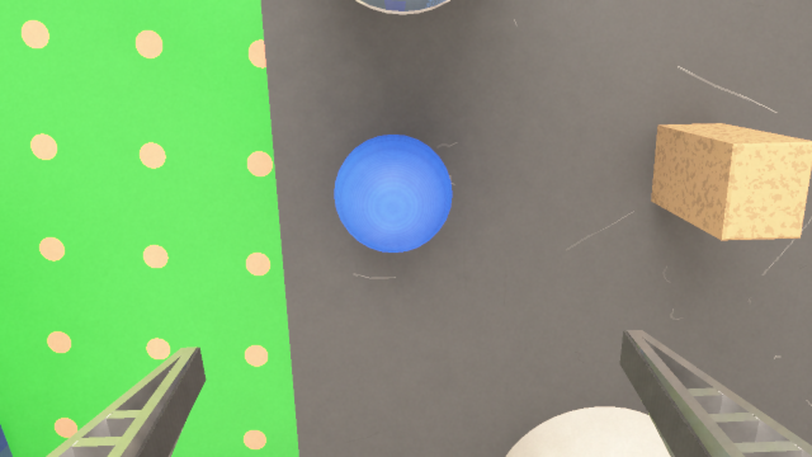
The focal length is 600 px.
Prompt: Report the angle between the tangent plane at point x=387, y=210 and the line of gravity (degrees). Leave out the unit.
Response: 83

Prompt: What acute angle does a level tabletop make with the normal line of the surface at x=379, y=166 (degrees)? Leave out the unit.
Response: 50

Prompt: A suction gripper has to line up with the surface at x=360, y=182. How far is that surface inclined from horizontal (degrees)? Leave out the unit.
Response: 39

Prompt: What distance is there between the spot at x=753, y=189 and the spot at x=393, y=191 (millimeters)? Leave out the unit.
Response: 104

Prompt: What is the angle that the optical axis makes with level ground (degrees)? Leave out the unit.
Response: 74

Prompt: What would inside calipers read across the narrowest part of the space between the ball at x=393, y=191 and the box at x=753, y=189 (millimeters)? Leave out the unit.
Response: 76

